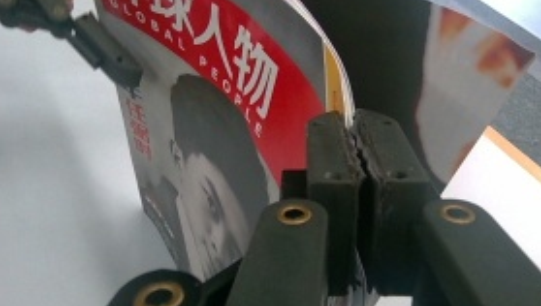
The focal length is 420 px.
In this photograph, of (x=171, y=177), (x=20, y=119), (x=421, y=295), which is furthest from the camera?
(x=20, y=119)

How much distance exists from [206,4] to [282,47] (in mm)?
50

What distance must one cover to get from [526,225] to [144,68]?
387mm

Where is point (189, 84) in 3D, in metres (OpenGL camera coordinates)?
(-0.036, 0.031, -0.193)

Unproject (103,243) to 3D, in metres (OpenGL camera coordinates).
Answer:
(-0.139, -0.075, -0.376)

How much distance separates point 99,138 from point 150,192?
139mm

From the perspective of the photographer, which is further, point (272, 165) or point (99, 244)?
point (99, 244)

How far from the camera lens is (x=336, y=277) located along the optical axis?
0.080 metres

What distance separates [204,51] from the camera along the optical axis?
0.170 meters

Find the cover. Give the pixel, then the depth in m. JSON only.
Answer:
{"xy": [192, 84], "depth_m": 0.191}

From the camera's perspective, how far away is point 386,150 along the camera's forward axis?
3.34 inches

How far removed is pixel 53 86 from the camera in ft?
1.600

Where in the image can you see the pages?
(346,93)

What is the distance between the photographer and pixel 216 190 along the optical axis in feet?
0.717

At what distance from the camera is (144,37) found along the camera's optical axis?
0.655ft

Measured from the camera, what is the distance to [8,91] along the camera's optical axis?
18.84 inches

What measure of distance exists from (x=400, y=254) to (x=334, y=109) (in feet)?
0.146

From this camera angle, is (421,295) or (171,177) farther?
(171,177)

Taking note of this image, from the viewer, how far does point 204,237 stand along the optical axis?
0.857 ft
